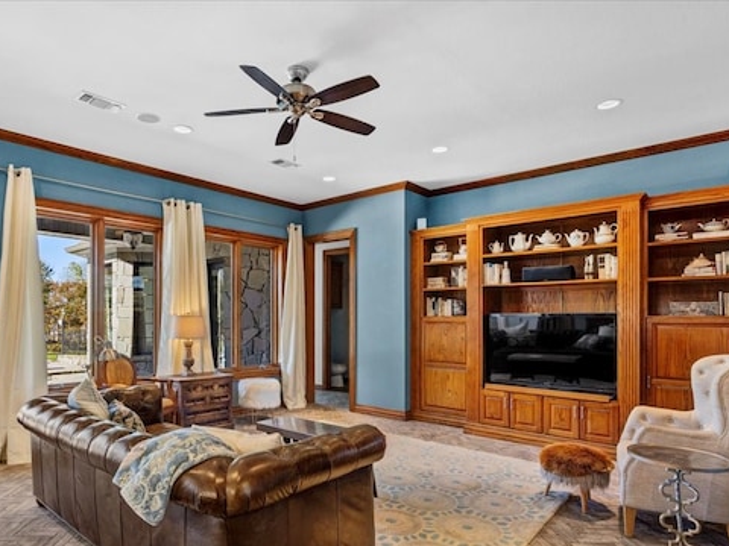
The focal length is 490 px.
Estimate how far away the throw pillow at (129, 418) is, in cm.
317.4
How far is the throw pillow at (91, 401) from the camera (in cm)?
308.6
